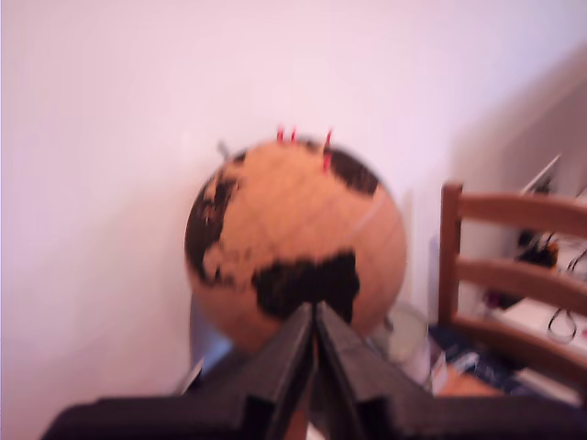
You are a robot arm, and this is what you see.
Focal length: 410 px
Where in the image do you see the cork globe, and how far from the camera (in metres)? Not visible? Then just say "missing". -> (296, 247), 0.354 metres
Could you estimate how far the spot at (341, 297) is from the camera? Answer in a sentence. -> It's roughly 0.367 metres from the lens.
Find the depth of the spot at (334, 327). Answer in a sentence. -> Its depth is about 0.110 metres.
